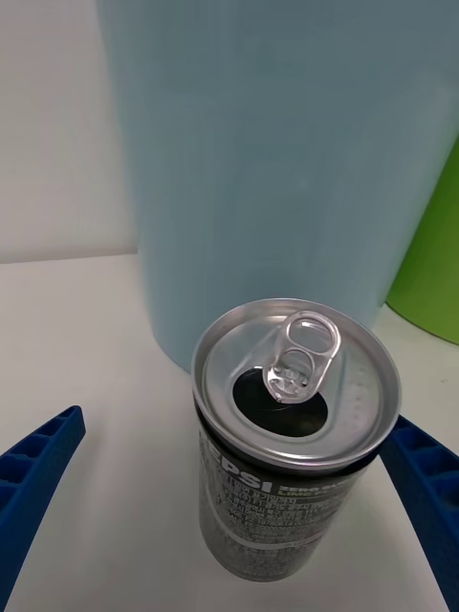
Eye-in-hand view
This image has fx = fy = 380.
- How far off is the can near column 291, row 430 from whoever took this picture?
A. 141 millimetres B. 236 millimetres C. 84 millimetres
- C. 84 millimetres
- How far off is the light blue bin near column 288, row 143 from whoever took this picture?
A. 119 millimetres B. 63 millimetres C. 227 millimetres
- A. 119 millimetres
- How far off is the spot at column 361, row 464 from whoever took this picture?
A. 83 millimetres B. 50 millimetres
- A. 83 millimetres
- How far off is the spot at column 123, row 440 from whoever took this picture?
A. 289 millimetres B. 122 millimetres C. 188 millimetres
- C. 188 millimetres
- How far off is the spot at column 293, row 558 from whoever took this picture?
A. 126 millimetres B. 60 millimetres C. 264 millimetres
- A. 126 millimetres
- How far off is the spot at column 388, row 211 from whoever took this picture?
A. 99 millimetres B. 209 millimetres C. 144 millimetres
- C. 144 millimetres
